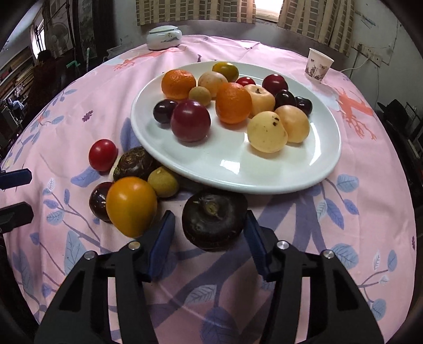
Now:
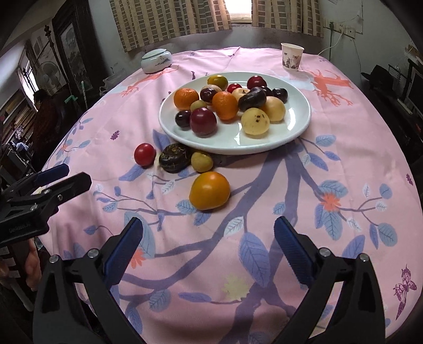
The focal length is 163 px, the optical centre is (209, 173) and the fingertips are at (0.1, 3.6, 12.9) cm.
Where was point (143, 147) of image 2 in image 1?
[102, 145]
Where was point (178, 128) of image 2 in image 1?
[155, 123]
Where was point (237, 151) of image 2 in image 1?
[223, 186]
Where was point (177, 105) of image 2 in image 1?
[164, 91]
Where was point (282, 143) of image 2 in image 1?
[302, 187]
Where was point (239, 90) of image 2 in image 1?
[253, 87]
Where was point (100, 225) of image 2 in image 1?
[40, 242]
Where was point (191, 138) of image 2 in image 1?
[166, 144]
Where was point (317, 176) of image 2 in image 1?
[330, 236]
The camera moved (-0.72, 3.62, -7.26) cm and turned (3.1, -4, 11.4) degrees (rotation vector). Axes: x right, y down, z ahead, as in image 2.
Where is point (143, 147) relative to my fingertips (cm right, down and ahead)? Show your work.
In image 1: (102, 145)
Lens distortion: too large to triangulate
Depth ≈ 21.3 cm
Right of the camera ≈ -9.2 cm
Down from the camera ≈ -3.6 cm
From the fingertips = (right, down, depth) - fingertips = (-9.2, -3.6, 21.3) - (0.1, 3.6, 12.9) = (-9.3, -7.2, 8.4) cm
Between the fingers? no
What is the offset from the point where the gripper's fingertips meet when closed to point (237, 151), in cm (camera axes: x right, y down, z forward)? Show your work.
In image 1: (223, 186)
Lens distortion: small
With the camera's turn undone = (223, 186) rotated by (-3.1, 4, -11.4) degrees = (238, 191)
Disparity in y = 191 - 151 = 40 px
Pixels from centre = 191 - 173 = 18 px
Depth = (focal length * move down - pixels from centre * move ahead) / disparity = (163 * 3.62 - 18 * (-7.26)) / 40 = (590.06 - (-130.68)) / 40 = 720.74 / 40 = 18.0 cm
Right of the camera = (x - centre x) * depth / focal length = (237 - 209) * 18.0 / 163 = 3.1 cm
Down from the camera = (y - centre y) * depth / focal length = (151 - 173) * 18.0 / 163 = -2.4 cm
From the fingertips = (right, down, depth) - fingertips = (3.1, -2.4, 18.0) - (0.1, 3.6, 12.9) = (3.0, -6.0, 5.1) cm
Between the fingers? no
